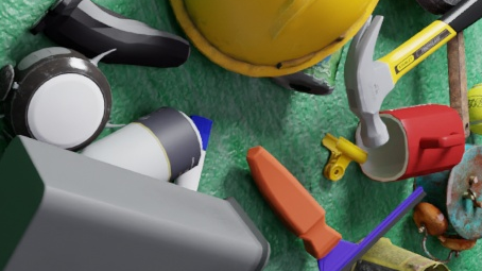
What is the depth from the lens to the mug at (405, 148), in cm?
110.5
